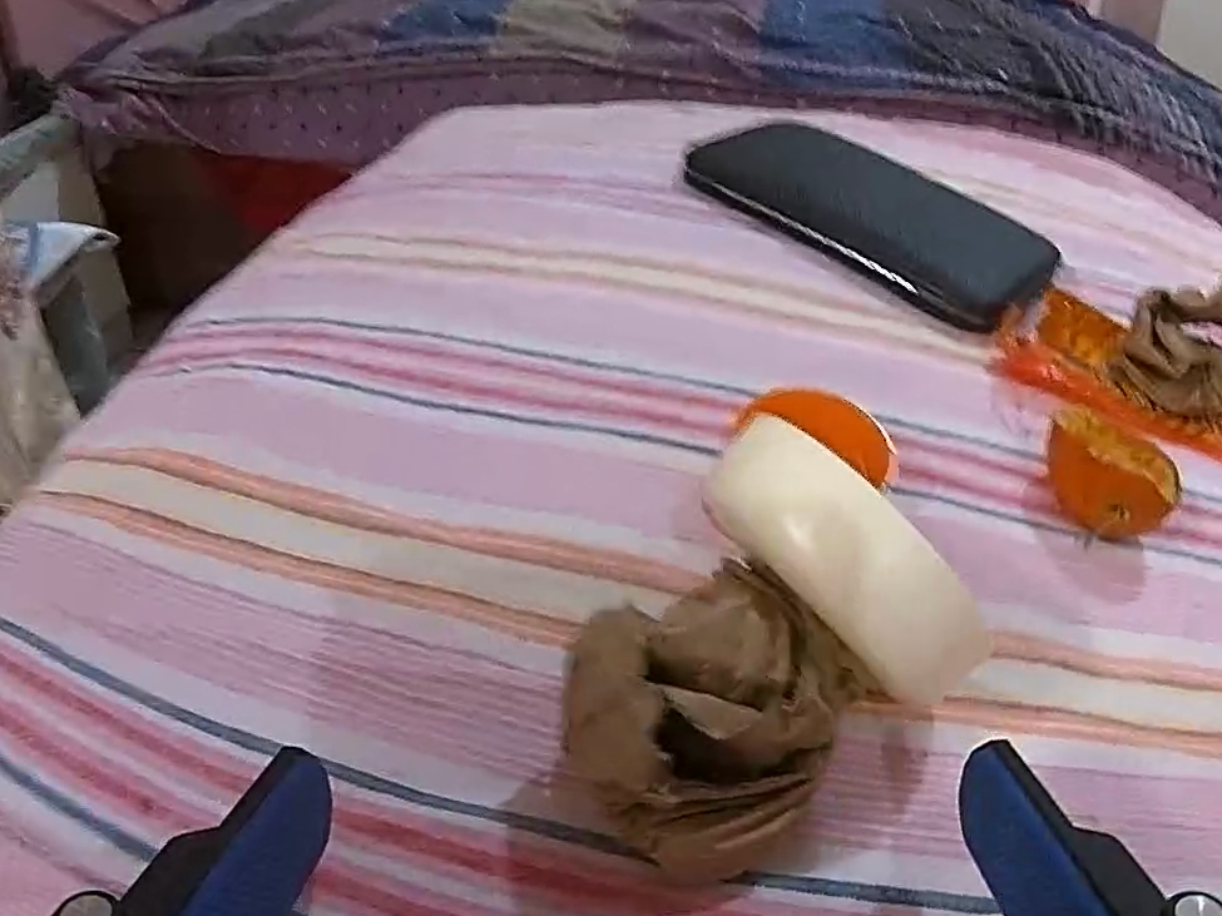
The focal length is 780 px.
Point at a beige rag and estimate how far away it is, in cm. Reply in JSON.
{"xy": [701, 722], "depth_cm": 10.4}
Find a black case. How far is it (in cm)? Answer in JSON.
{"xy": [958, 258], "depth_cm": 25.7}
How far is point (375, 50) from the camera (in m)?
0.779
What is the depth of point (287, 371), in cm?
21.0
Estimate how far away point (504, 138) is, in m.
0.354
